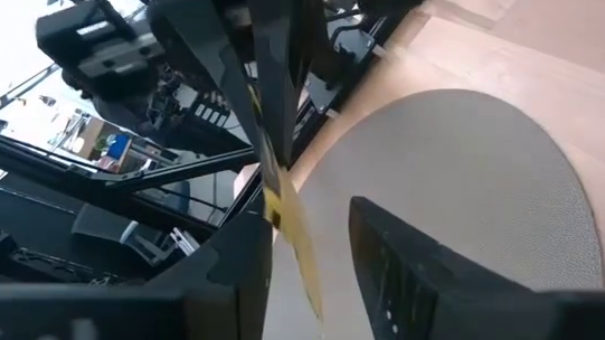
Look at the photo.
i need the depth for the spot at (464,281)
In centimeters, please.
6.3
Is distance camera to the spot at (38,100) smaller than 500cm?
yes
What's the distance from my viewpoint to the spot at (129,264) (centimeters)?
264.9
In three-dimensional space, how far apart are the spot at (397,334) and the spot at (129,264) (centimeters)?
296.1
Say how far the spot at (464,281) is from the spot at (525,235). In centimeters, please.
21.8
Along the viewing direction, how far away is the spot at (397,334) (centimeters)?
7.7
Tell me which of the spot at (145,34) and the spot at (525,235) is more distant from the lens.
spot at (525,235)
